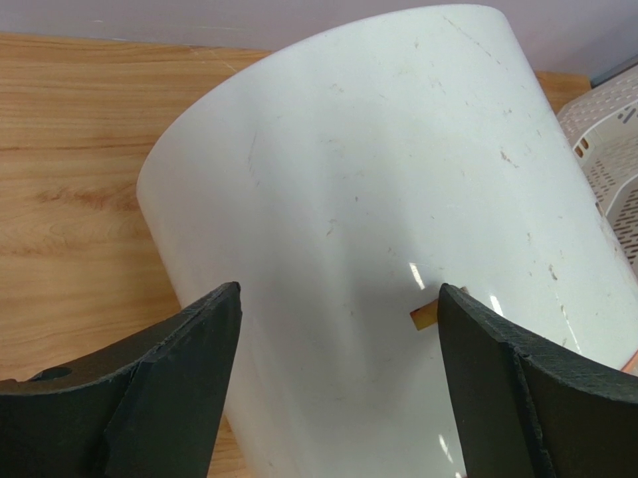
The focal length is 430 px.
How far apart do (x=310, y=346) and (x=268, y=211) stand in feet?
0.159

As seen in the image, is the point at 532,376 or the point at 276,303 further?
the point at 276,303

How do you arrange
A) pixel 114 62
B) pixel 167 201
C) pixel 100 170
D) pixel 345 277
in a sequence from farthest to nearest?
pixel 114 62, pixel 100 170, pixel 167 201, pixel 345 277

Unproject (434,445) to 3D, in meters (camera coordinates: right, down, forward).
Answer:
(0.040, 0.070, 0.144)

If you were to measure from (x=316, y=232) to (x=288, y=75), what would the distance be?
0.172 ft

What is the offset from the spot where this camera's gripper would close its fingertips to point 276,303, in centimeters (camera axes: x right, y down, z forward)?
(-2.2, 0.2, 0.2)

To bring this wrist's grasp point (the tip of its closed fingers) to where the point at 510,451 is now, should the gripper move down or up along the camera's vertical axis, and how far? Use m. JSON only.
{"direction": "down", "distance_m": 0.022}

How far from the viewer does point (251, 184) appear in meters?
0.148

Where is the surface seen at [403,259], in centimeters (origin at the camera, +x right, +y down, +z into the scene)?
(2.9, 0.7, 14.4)

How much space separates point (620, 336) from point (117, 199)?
334 mm

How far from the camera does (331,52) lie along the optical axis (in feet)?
0.469

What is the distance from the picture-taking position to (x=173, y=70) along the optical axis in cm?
38.4

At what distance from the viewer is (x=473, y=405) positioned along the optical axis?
4.16 inches

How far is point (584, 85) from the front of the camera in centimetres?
66.5

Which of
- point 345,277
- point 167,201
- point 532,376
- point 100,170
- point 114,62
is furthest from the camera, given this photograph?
point 114,62

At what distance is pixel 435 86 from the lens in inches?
5.87

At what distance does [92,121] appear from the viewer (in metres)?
0.345

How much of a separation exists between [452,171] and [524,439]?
0.094 metres

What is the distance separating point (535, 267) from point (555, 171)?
0.143 ft

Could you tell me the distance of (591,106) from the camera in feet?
1.774

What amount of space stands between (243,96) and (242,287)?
0.066 m

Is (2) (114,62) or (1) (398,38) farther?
(2) (114,62)

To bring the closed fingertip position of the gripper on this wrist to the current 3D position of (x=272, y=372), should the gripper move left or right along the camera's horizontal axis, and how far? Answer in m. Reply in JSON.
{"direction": "left", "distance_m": 0.023}

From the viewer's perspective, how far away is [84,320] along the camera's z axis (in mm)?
312

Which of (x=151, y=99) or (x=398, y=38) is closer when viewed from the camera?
(x=398, y=38)

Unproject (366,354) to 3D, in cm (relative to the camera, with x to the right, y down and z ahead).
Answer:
(1.6, 4.0, 14.6)

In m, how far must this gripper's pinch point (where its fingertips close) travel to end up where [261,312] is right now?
0.028
